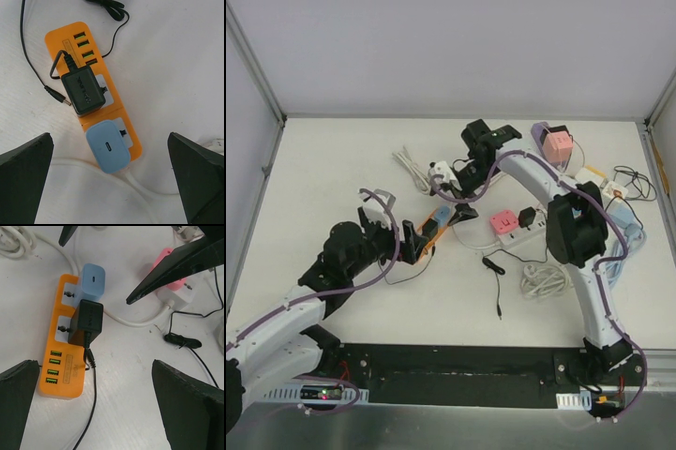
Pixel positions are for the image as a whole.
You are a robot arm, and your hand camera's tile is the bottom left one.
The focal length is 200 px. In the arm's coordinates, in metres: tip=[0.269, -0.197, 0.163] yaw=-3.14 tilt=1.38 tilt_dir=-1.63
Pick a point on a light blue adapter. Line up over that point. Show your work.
Light blue adapter: pixel (94, 279)
Where the gripper would land: (70, 393)
Gap right in the image ≈ 0.008 m
Gap up in the image ≈ 0.117 m
Image right, in the arm's axes = (cos(yaw), sin(yaw)) = (cos(-3.14), sin(-3.14)) = (-1.000, -0.002)
Image up, in the arm's axes = (-sin(yaw), cos(yaw)) = (0.002, -1.000)
Move = gap right · image right + gap up · image up = 0.008 · (-1.000, -0.002) + 0.117 · (0.002, -1.000) = (-0.008, -0.117) m
New position = tip + move = (0.269, -0.197) + (-0.008, -0.117) = (0.261, -0.314) m
Distance to move = √((-0.008)² + (-0.117)²) = 0.117 m
Lined up before moving (within 0.02 m)? 0.117 ≥ 0.02, so no
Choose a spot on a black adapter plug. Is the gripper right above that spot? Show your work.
Black adapter plug: pixel (85, 321)
Where the gripper would land: (70, 393)
Gap right in the image ≈ 0.001 m
Gap up in the image ≈ 0.058 m
Image right, in the arm's axes = (cos(yaw), sin(yaw)) = (cos(-3.14), sin(-3.14)) = (-1.000, -0.002)
Image up, in the arm's axes = (-sin(yaw), cos(yaw)) = (0.002, -1.000)
Move = gap right · image right + gap up · image up = 0.001 · (-1.000, -0.002) + 0.058 · (0.002, -1.000) = (-0.001, -0.058) m
New position = tip + move = (0.269, -0.197) + (-0.001, -0.058) = (0.268, -0.255) m
Distance to move = √((-0.001)² + (-0.058)²) = 0.058 m
Lined up (within 0.02 m)? 0.058 ≥ 0.02, so no
